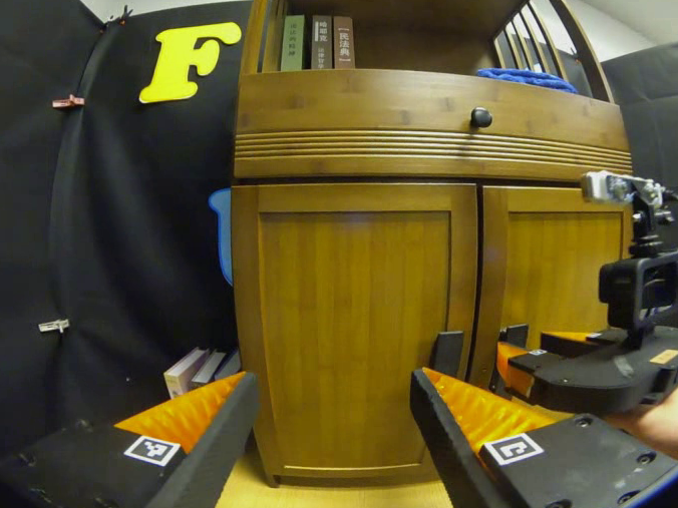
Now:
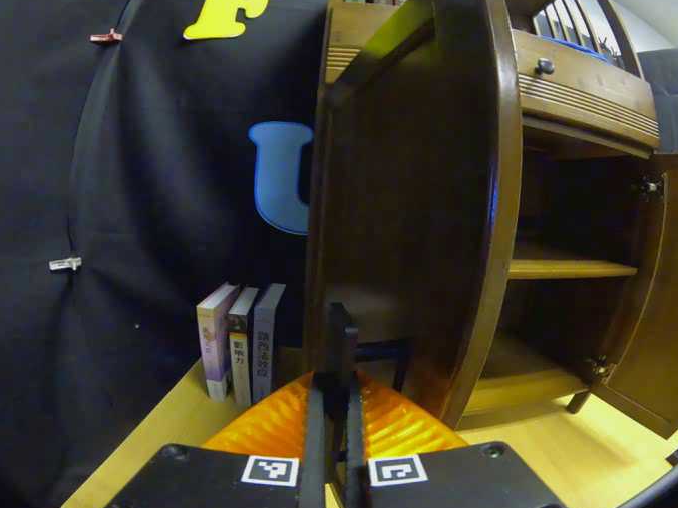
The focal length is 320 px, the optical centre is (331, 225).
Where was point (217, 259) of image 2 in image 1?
[191, 321]
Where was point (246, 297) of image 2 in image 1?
[211, 363]
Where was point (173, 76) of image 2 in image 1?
[133, 142]
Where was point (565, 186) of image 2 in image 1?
hidden
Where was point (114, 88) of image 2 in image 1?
[81, 156]
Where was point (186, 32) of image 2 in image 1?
[141, 95]
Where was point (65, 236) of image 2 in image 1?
[51, 300]
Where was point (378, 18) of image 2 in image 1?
[288, 91]
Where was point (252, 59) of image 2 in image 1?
[207, 120]
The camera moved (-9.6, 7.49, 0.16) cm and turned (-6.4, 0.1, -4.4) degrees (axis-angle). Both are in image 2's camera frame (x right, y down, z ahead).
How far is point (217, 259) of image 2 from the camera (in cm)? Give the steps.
Match in image 1: (191, 321)
Lens distortion: too large to triangulate
Estimated depth ≈ 79.6 cm
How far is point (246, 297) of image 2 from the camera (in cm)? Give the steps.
Match in image 1: (211, 363)
Lens distortion: too large to triangulate
Estimated depth ≈ 58.2 cm
